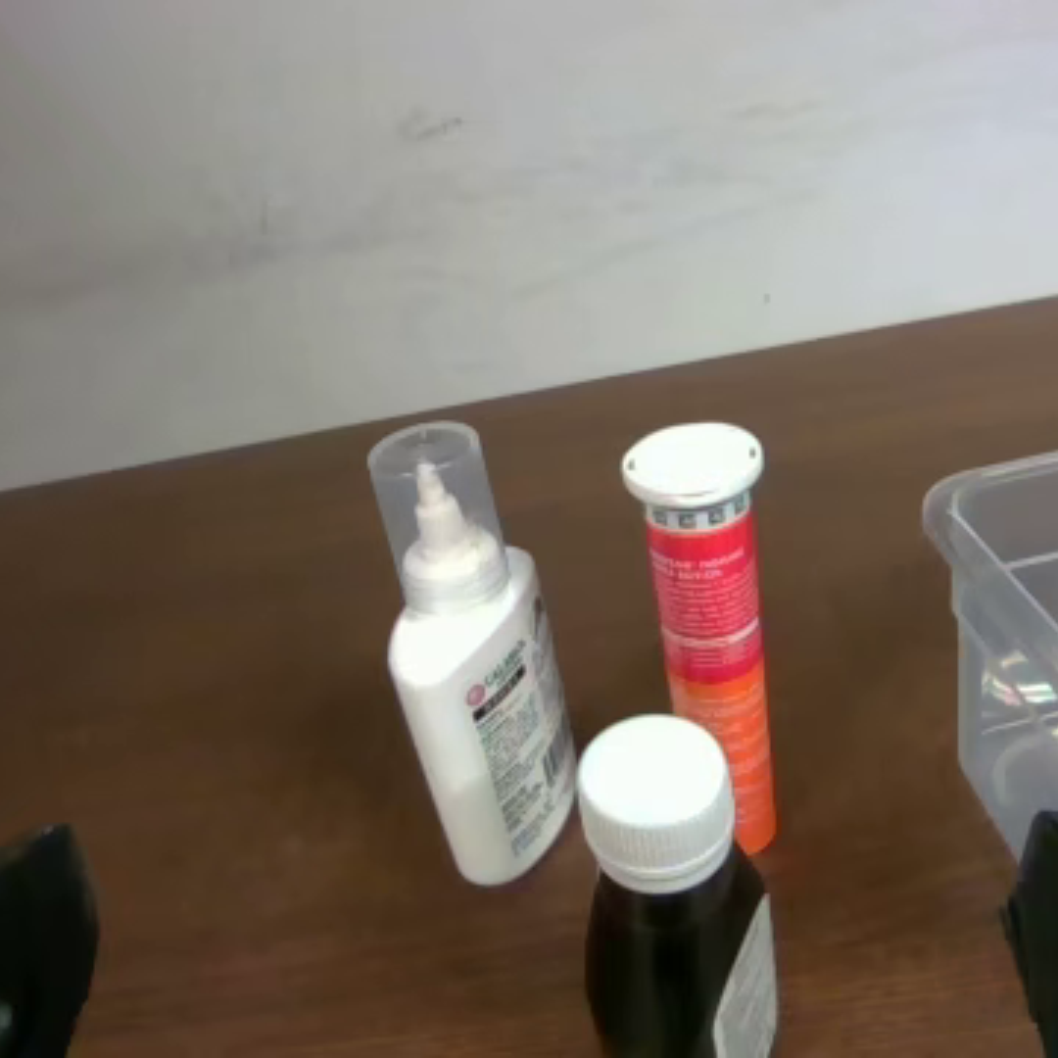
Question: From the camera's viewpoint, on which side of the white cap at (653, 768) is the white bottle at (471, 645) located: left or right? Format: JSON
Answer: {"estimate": "left"}

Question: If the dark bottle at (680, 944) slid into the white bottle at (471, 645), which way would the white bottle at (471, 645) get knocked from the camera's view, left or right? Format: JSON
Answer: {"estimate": "left"}

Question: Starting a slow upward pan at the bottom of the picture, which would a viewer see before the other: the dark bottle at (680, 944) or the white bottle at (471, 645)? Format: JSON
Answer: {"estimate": "the dark bottle"}

